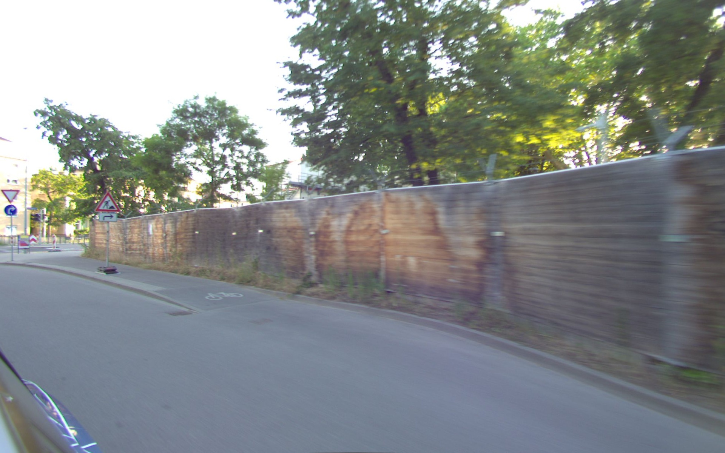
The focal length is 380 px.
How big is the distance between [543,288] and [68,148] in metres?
24.8

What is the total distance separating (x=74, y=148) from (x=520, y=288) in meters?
23.2

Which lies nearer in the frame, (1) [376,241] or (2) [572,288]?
(2) [572,288]

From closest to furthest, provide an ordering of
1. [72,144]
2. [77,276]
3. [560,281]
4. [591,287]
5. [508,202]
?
[591,287]
[560,281]
[508,202]
[77,276]
[72,144]

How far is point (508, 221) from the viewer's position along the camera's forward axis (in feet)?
19.3

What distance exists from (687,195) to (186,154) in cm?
1582

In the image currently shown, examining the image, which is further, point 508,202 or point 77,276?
point 77,276

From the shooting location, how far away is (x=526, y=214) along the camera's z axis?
18.3ft

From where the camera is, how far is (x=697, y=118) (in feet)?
28.4

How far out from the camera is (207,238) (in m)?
13.3

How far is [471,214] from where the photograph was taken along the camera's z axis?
6407 mm

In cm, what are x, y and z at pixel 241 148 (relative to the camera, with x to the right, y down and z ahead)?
(-576, -370, 1878)

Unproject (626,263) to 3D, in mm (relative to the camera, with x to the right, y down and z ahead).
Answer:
(3039, 415, 4243)

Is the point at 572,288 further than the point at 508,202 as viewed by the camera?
No

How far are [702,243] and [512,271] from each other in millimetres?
2436

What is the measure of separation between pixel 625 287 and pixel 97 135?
985 inches

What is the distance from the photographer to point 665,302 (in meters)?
3.85

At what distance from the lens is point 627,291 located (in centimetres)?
422

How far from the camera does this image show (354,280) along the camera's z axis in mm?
8247

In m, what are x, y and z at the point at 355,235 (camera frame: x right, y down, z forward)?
(-0.04, 0.23, 8.36)

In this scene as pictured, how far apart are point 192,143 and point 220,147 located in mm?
1933

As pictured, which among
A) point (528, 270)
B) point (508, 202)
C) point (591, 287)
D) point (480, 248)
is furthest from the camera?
point (480, 248)

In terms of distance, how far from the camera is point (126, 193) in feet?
70.9
